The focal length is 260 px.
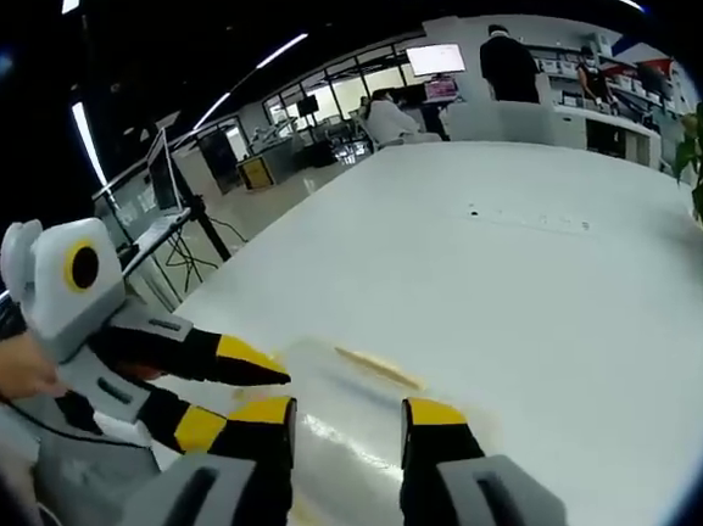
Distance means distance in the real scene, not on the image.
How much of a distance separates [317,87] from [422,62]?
329.4 cm

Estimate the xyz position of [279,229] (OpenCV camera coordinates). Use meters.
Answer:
(-0.178, -0.084, 0.615)

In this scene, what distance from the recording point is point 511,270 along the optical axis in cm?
27.6

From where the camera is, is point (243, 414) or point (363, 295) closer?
point (243, 414)

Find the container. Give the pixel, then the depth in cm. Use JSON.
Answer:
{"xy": [344, 420], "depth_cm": 19.7}

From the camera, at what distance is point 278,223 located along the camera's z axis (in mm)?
659

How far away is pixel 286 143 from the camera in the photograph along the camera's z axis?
4.139m

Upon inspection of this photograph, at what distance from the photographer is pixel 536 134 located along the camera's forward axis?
0.651 meters

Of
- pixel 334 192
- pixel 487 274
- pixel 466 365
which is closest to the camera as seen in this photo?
pixel 466 365

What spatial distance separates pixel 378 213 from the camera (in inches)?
20.04

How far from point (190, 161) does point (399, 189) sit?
5.844 metres

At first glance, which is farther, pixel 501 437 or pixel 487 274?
pixel 487 274

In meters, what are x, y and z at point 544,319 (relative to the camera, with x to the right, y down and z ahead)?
(0.201, 0.056, 0.207)

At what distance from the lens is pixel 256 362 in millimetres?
139

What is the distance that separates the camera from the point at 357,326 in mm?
286

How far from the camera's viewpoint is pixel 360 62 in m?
3.650

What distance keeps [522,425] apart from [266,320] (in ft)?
1.090

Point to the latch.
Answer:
[374,365]

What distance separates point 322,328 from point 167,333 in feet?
0.636
